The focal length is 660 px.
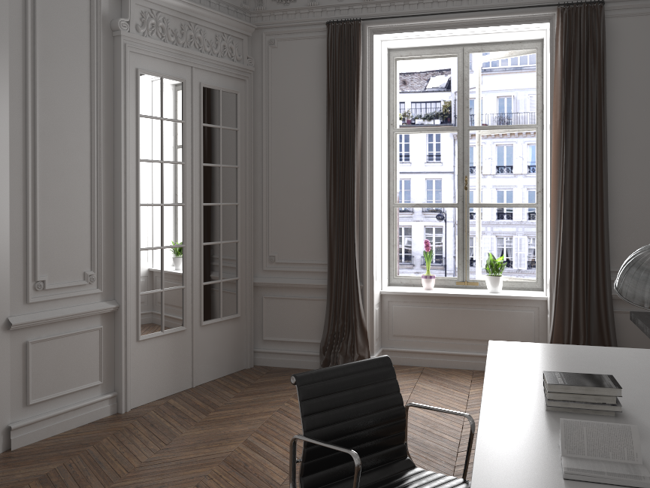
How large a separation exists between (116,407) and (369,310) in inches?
89.2

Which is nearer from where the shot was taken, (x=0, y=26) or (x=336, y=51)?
(x=0, y=26)

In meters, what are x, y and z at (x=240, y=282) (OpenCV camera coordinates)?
(-0.76, 0.34, 6.02)

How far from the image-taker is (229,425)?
15.1 feet

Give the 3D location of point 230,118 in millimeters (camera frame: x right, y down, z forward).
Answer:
(-837, -1110, 5809)

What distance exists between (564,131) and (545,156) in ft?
1.75

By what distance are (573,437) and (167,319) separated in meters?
3.75

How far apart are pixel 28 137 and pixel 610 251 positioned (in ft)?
14.6

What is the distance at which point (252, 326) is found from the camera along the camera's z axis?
6.16 metres

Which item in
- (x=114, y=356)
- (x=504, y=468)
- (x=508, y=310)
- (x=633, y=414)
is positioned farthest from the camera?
(x=508, y=310)

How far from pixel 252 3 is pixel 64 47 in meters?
2.20

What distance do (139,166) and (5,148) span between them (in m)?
1.05

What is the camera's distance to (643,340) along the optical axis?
5388 millimetres

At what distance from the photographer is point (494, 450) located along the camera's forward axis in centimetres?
214

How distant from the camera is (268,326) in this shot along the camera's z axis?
622 centimetres

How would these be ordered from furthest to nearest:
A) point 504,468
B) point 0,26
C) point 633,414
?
1. point 0,26
2. point 633,414
3. point 504,468

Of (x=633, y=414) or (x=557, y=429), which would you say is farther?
(x=633, y=414)

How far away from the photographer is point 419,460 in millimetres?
4016

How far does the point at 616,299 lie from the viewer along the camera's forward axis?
17.8 feet

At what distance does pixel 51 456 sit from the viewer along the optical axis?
4.06 meters

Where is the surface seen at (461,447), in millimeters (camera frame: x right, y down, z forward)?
(848, 1259, 4215)

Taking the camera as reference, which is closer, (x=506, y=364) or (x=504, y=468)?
(x=504, y=468)

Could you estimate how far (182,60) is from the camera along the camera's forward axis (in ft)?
17.2
